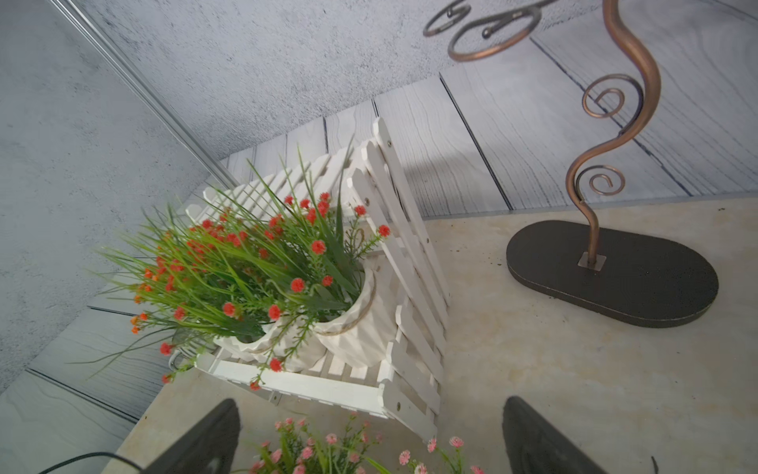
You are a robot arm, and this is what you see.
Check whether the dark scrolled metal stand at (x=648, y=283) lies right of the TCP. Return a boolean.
true

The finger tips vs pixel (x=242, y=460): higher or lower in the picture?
higher

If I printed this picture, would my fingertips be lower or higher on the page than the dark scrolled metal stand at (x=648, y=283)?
lower

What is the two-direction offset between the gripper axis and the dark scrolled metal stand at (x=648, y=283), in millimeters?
317 millimeters to the right, 82 millimeters down

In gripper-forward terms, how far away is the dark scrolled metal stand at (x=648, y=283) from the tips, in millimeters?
198 millimeters

